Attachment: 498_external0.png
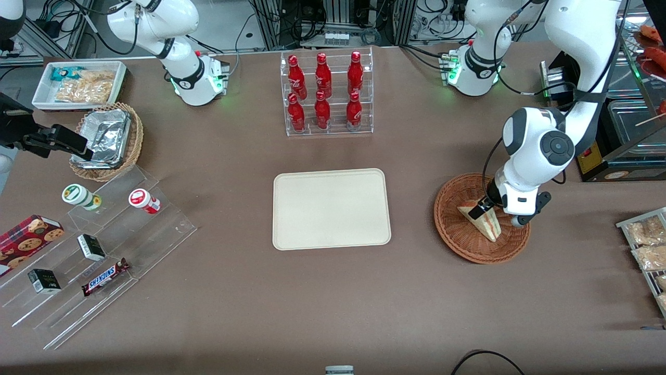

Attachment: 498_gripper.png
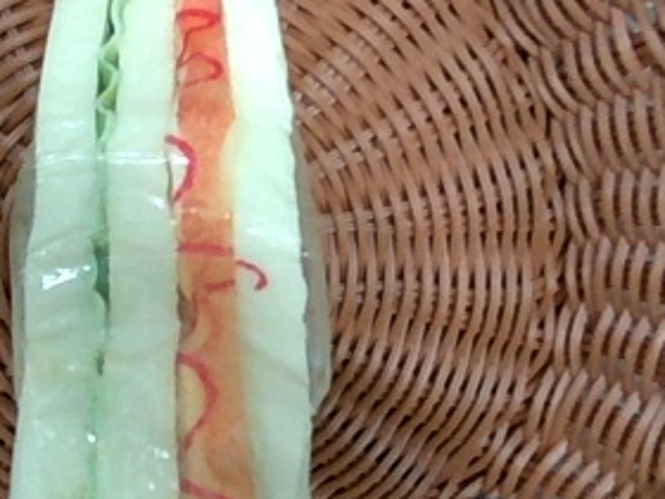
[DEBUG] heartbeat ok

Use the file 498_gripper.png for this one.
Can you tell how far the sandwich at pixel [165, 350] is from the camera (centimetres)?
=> 14.5cm
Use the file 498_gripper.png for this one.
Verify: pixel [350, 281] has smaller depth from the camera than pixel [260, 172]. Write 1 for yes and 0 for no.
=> 0
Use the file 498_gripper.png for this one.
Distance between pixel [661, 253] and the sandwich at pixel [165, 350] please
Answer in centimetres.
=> 13.6cm
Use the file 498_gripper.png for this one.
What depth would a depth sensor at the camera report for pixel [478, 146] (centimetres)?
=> 24.2cm
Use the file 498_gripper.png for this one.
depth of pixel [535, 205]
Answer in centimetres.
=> 24.9cm
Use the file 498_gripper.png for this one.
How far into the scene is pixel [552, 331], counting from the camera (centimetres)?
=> 25.7cm
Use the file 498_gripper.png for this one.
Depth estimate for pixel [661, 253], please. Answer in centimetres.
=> 22.9cm
